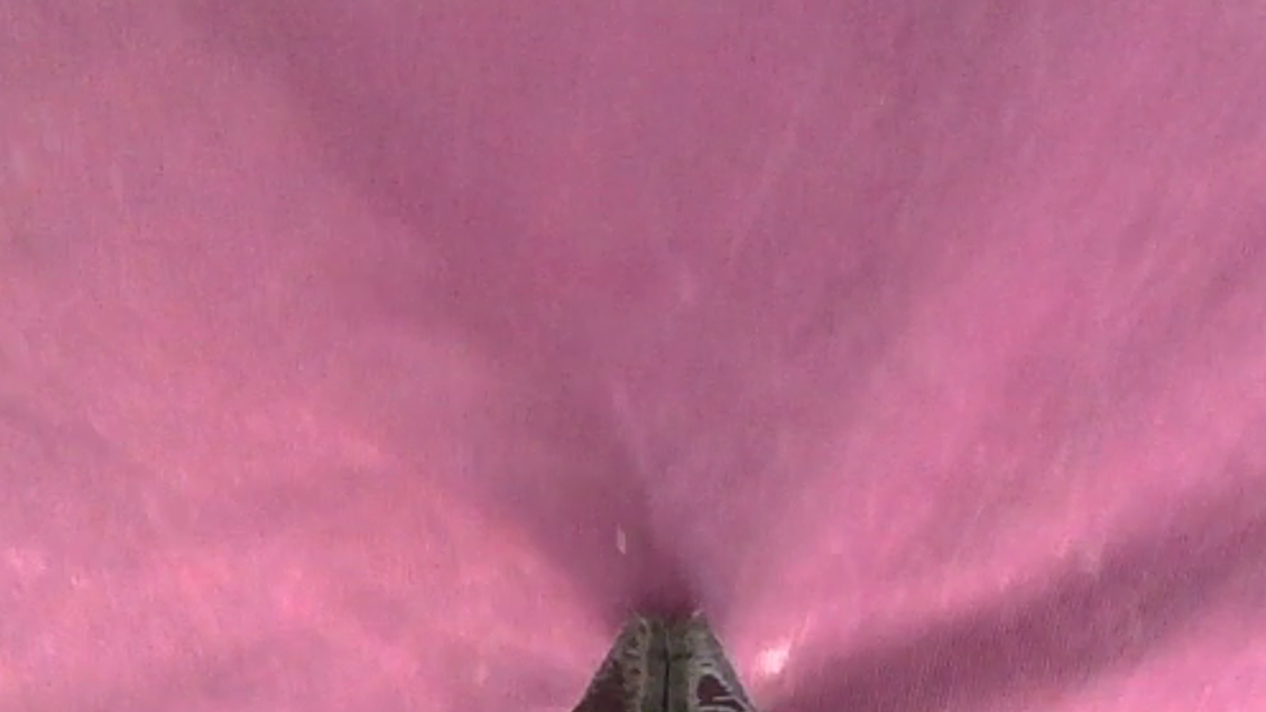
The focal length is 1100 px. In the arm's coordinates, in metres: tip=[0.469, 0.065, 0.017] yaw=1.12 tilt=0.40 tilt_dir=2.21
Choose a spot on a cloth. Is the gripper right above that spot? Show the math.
Cloth: at (302, 292)
Spot straight below the gripper: (667, 636)
Gap right in the picture ~ -0.038 m
Gap up in the picture ~ 0.051 m
Picture right, in the arm's axes = (cos(yaw), sin(yaw)) = (cos(1.12), sin(1.12)) = (0.436, 0.900)
Picture up, in the arm's axes = (-sin(yaw), cos(yaw)) = (-0.900, 0.436)
Move = gap right * picture right + gap up * picture up = -0.038 * (0.436, 0.900) + 0.051 * (-0.900, 0.436) = (-0.062, -0.012) m
Target = tip + move = (0.469, 0.065) + (-0.062, -0.012) = (0.407, 0.053) m
Distance to move = sqrt((-0.062)**2 + (-0.012)**2) = 0.063 m
Lined up (within 0.02 m)? 0.063 >= 0.02, so no
